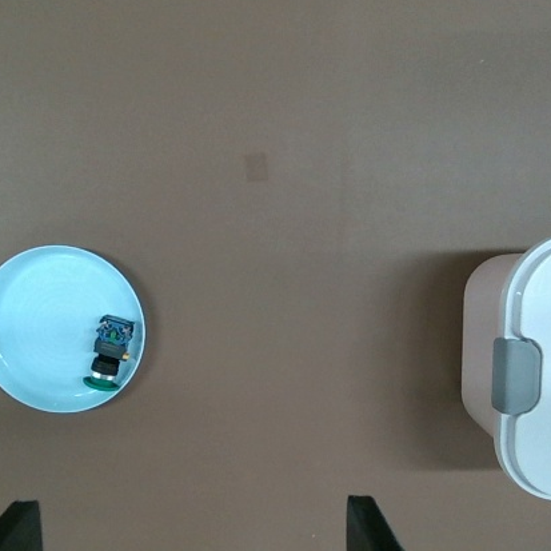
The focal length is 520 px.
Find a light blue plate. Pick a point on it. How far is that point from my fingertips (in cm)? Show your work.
Where the fingertips would meet: pixel (197, 506), depth ≈ 16.4 cm
Light blue plate: pixel (43, 304), depth ≈ 56.9 cm
Forward = object depth − fingertip depth = 56.9 − 16.4 = 40.5 cm
Right of the fingertips ≈ -19.5 cm
Down from the fingertips ≈ -6.9 cm
Straight-line distance = √(forward² + right² + down²) = √(40.5² + (-19.5)² + (-6.9)²) = 45.5 cm
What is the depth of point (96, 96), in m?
0.543
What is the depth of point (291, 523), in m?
0.609
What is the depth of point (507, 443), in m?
0.441
